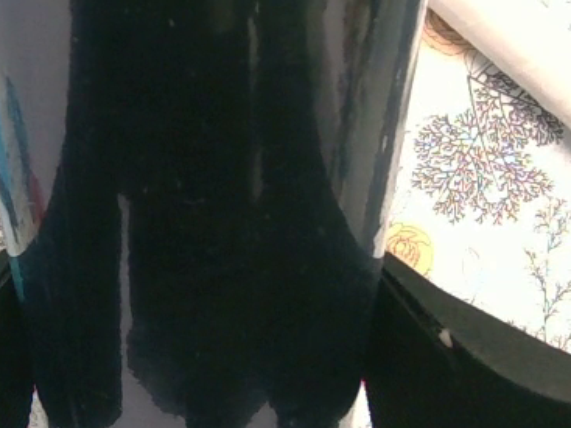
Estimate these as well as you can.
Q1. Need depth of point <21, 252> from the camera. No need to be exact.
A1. 0.10 m

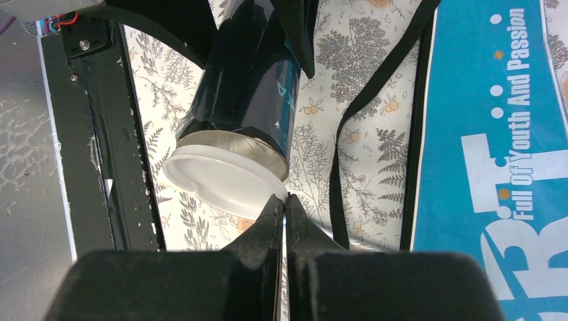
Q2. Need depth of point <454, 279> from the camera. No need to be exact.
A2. 0.03 m

